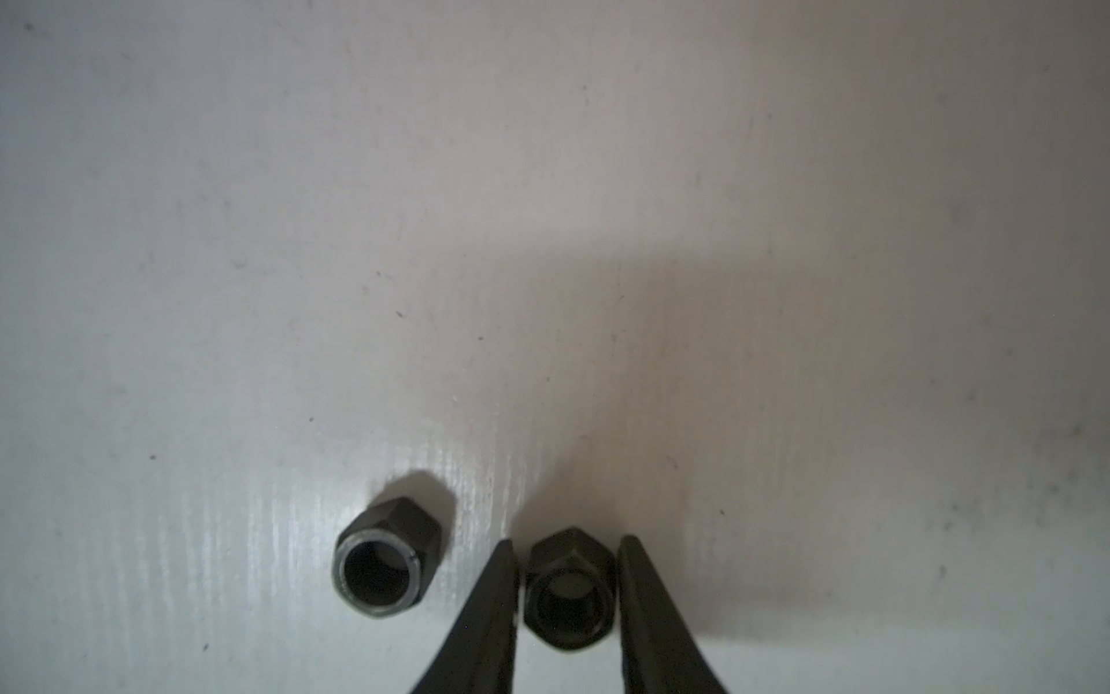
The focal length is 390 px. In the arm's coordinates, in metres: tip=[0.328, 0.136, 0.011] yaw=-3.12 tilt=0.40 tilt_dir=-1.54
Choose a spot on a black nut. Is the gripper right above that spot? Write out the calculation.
Black nut: pixel (572, 565)
Going straight down, the gripper lands at: (567, 561)
Gap right in the image ~ 0.001 m
Gap up in the image ~ 0.004 m
Image right, in the arm's axes = (cos(yaw), sin(yaw)) = (cos(-3.12), sin(-3.12)) = (-1.000, -0.022)
Image up, in the arm's axes = (-sin(yaw), cos(yaw)) = (0.022, -1.000)
Move = gap right * image right + gap up * image up = 0.001 * (-1.000, -0.022) + 0.004 * (0.022, -1.000) = (-0.001, -0.004) m
Goal = tip + move = (0.328, 0.136) + (-0.001, -0.004) = (0.327, 0.132) m
Length of the move = sqrt((-0.001)**2 + (-0.004)**2) = 0.004 m
Lined up (within 0.02 m)? 0.004 < 0.02, so yes
